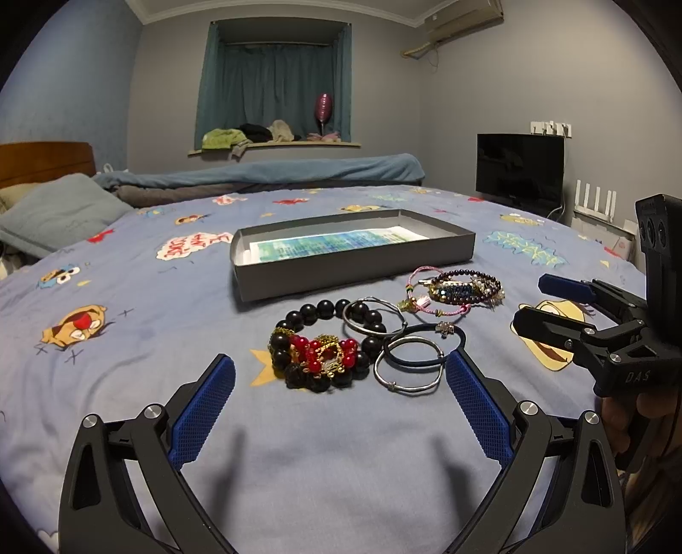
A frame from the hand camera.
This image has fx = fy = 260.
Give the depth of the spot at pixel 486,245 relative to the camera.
38.0 centimetres
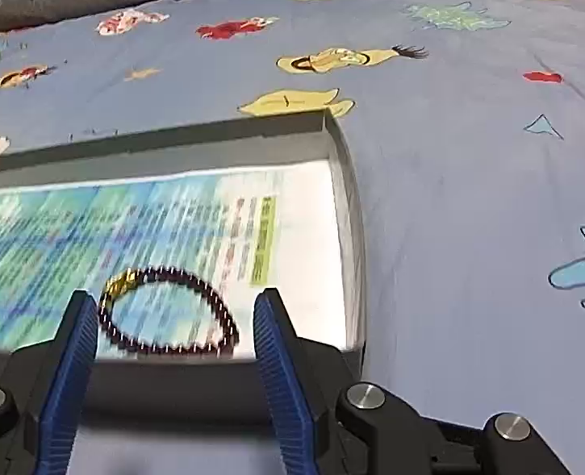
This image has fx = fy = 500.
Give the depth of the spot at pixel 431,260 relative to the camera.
22.2 centimetres
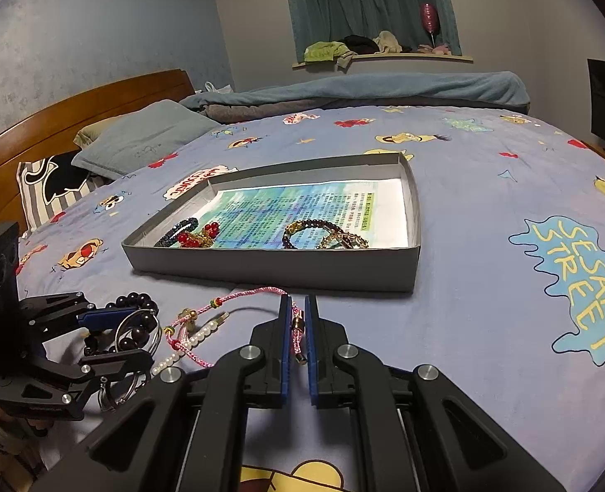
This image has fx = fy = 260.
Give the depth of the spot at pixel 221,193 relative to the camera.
37.7 centimetres
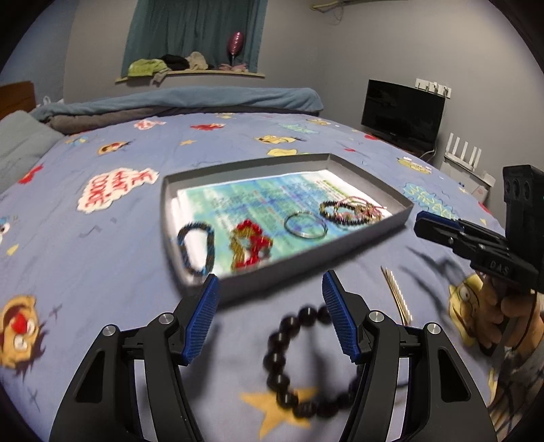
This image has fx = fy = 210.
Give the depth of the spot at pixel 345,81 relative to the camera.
175.1 centimetres
